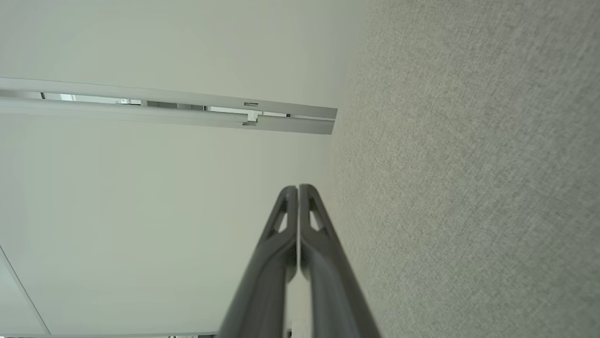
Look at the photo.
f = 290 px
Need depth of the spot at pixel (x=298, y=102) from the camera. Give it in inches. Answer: It's about 29.8 inches away.
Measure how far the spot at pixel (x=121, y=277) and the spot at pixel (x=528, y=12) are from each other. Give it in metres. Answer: They're about 1.237 metres apart.
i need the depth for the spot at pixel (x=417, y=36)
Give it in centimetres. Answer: Approximately 23.0 centimetres.
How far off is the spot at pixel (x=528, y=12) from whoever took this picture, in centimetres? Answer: About 14.1 centimetres from the camera.
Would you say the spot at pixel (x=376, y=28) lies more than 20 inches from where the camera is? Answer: no
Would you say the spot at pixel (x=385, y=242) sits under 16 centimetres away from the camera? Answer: no
